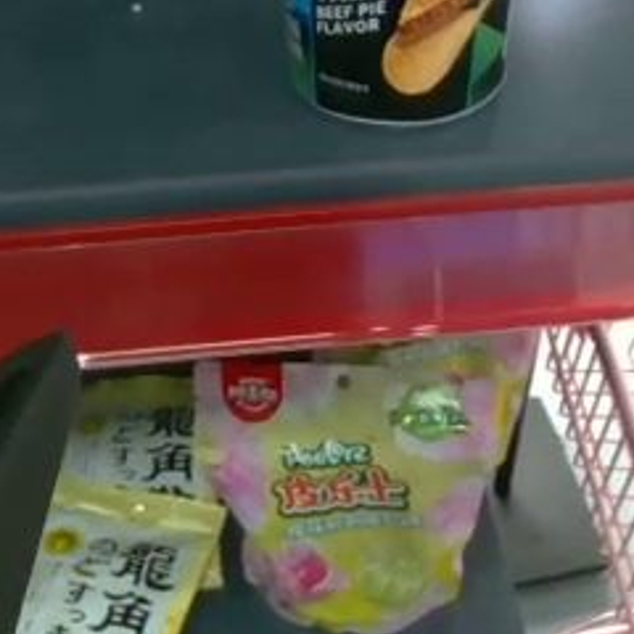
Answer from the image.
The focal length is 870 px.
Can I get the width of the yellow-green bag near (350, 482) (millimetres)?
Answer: 155
